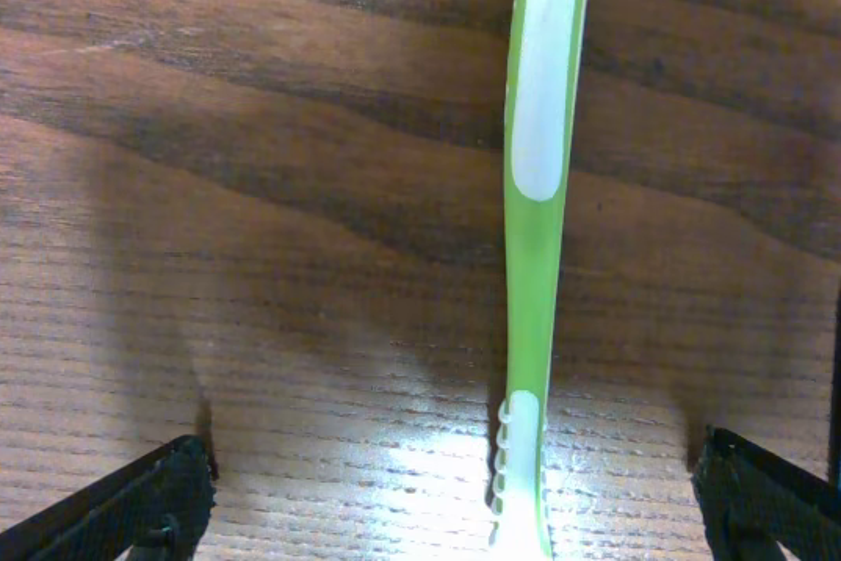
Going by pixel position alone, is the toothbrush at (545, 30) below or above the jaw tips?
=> Above
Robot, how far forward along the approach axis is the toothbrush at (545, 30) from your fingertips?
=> Roughly 1 cm
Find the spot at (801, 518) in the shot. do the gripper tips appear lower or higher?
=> Higher
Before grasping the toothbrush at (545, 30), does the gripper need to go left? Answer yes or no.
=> No
